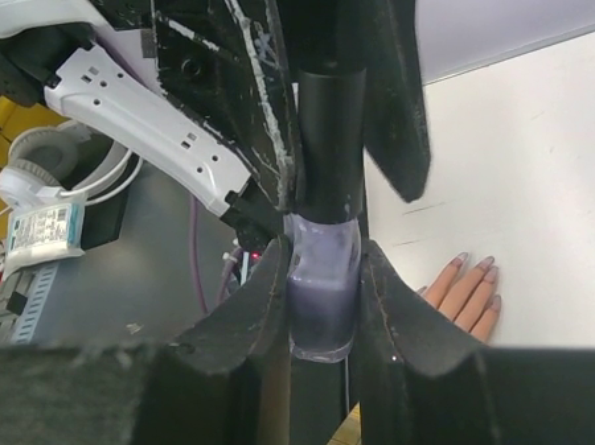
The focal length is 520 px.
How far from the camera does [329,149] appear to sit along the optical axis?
109 millimetres

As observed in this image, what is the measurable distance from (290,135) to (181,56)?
0.06 m

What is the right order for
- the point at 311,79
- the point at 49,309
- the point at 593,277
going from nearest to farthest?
1. the point at 311,79
2. the point at 593,277
3. the point at 49,309

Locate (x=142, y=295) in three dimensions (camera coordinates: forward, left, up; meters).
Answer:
(0.700, 0.204, -0.095)

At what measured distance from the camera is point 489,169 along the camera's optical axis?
571mm

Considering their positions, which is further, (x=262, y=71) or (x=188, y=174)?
(x=188, y=174)

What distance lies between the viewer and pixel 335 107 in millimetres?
104

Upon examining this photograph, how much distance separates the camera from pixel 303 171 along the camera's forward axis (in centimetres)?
11.3

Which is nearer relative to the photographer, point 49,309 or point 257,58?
point 257,58

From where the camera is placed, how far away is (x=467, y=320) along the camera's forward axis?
1.529ft

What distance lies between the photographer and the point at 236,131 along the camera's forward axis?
0.453 feet

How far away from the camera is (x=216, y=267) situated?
670 millimetres

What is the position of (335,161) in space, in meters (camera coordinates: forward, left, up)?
(0.111, -0.008, 0.013)

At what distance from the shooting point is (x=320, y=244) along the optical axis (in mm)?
118

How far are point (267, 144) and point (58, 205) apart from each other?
2.467 feet

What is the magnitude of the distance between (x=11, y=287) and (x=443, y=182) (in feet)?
2.17

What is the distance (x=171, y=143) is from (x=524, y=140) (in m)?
0.39

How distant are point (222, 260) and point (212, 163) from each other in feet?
0.70

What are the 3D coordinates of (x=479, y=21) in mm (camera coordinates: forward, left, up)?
(703, -259, 287)

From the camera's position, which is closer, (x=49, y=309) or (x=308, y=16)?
(x=308, y=16)

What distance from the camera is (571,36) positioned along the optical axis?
2.138 ft

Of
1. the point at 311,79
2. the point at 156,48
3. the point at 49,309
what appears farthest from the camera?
the point at 49,309

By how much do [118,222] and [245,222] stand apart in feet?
1.22
